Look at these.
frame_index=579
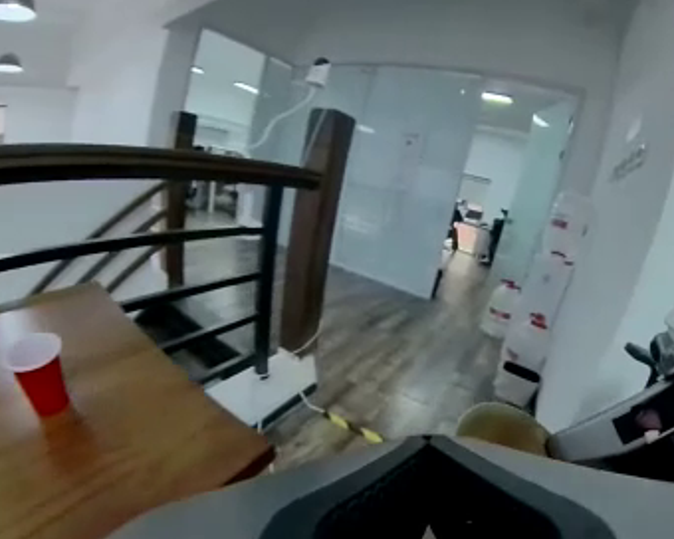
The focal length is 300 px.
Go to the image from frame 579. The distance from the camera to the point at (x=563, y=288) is 5.3 ft.
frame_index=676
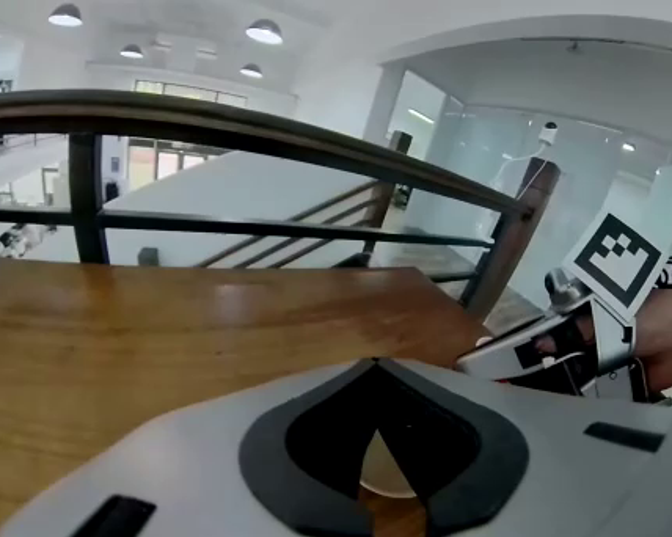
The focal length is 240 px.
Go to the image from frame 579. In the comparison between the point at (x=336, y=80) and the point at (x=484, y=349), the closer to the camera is the point at (x=484, y=349).
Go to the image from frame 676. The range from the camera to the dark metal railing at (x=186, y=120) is 1.1 ft.
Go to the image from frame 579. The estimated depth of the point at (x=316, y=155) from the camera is 4.0 ft.
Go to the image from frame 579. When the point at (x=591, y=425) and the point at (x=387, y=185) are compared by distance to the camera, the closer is the point at (x=591, y=425).
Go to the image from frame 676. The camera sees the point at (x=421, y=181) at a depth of 2.0 ft.
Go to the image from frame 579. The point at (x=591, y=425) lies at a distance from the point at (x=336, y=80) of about 13.0 ft.
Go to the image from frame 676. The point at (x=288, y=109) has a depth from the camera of 17.8 ft.
